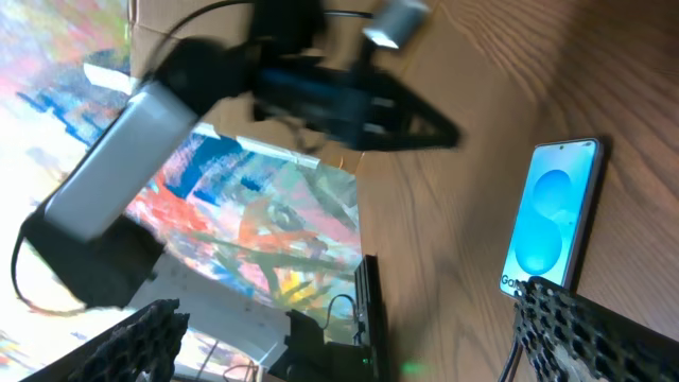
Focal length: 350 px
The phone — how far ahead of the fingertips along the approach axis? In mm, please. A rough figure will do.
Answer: 178
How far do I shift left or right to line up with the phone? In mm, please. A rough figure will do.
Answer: right: 178
